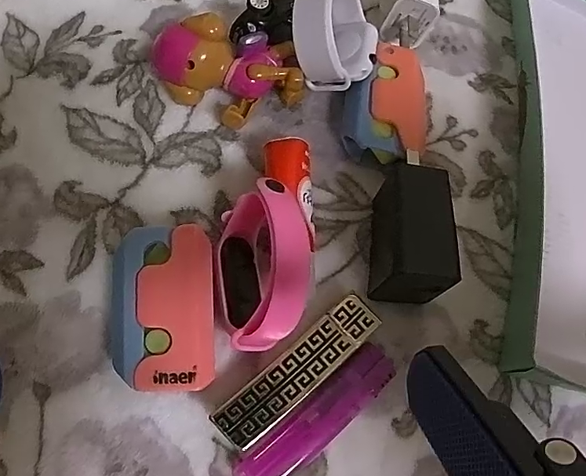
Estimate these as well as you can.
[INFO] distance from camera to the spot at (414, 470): 0.20 m
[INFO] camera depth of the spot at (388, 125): 0.23 m
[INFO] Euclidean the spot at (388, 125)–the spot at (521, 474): 0.19 m
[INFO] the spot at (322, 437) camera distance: 0.19 m
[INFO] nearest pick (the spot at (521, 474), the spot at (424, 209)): the spot at (521, 474)
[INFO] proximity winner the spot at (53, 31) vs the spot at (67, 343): the spot at (67, 343)
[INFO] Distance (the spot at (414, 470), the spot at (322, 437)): 0.05 m
